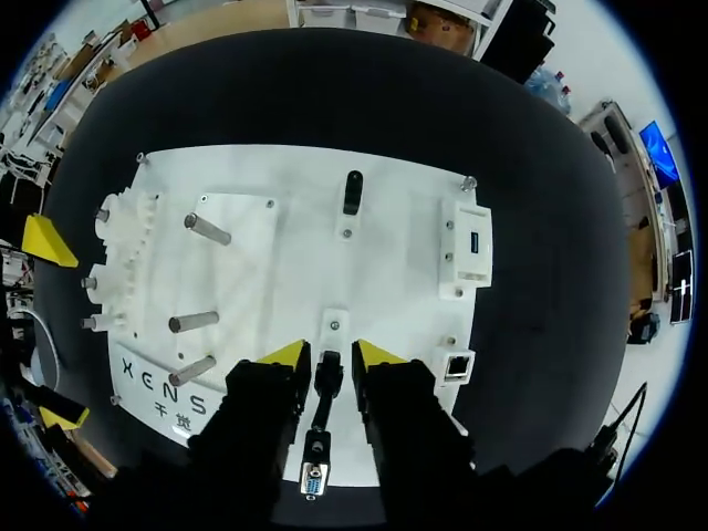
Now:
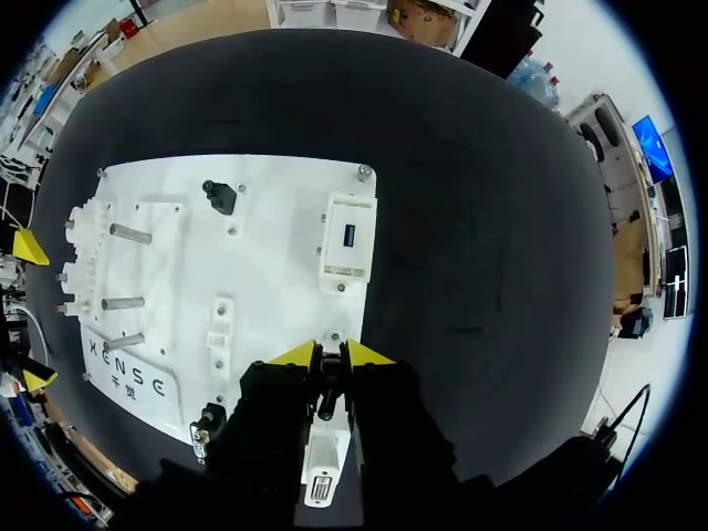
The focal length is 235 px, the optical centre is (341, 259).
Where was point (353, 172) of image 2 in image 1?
[454, 180]
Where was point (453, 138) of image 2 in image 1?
[518, 156]
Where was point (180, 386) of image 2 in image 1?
hidden
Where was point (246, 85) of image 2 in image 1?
[323, 80]
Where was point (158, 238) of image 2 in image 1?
[242, 238]
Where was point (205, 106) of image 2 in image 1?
[277, 96]
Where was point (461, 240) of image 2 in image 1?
[532, 248]
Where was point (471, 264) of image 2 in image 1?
[539, 269]
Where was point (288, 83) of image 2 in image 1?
[370, 84]
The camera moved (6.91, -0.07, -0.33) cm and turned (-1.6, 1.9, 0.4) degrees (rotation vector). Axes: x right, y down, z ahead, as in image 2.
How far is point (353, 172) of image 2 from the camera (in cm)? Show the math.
Same point in image 1: (454, 180)
Lens distortion: too large to triangulate
Depth ≈ 15.2 cm
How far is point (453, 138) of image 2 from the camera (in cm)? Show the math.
Same point in image 1: (518, 156)
Lens distortion: too large to triangulate
Depth ≈ 17.1 cm
